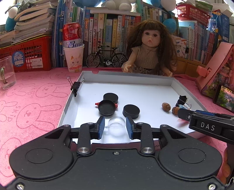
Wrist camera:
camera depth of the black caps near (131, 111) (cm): 20.7
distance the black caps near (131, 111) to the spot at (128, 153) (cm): 15.1
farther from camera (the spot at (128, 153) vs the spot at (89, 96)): spot at (89, 96)
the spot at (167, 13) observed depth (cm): 38.5
